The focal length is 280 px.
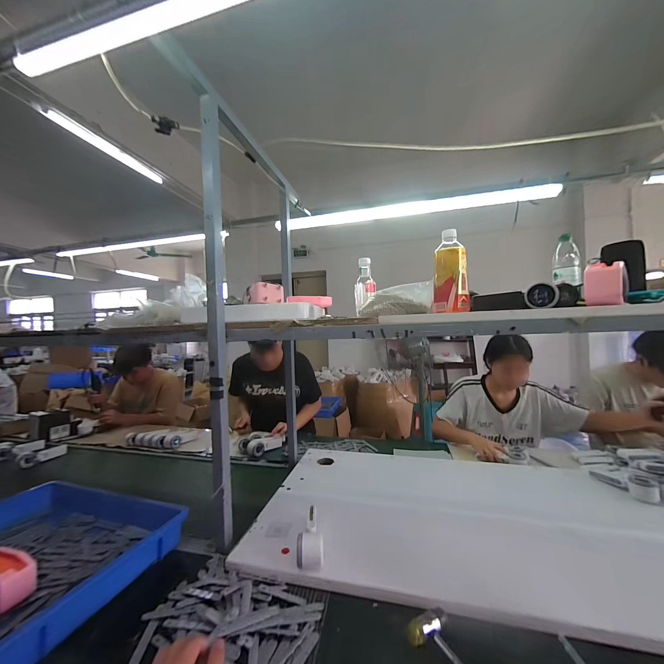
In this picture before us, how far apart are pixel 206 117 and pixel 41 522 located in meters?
1.233

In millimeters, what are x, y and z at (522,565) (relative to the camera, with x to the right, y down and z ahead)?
(382, 468, 563)

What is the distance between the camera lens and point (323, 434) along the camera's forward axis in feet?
7.344

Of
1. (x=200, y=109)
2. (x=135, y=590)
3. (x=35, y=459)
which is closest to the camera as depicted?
(x=135, y=590)

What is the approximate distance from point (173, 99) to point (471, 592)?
47.34 inches

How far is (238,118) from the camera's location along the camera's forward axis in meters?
0.758

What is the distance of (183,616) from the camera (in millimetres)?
500

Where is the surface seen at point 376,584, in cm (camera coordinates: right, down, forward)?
(8.8, 50.0, 55.5)

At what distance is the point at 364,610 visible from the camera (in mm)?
511

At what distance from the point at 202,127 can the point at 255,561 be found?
99.6 centimetres

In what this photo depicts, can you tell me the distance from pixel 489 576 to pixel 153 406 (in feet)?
6.351

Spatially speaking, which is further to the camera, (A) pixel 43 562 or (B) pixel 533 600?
(A) pixel 43 562

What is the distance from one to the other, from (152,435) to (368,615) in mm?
1276

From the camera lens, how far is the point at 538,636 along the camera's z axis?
18.02 inches

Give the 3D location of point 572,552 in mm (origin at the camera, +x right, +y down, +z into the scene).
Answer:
(466, 428, 544)

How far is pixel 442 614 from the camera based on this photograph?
0.478 meters

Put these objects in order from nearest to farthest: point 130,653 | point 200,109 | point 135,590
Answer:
point 130,653 < point 135,590 < point 200,109

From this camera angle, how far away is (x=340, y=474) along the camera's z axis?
3.091 feet

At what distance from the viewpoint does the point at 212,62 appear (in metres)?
0.634

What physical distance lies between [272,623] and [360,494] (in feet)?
1.289

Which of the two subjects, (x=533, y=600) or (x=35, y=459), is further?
(x=35, y=459)

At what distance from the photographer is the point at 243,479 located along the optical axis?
107.1cm

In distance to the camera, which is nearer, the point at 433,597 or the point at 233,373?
the point at 433,597
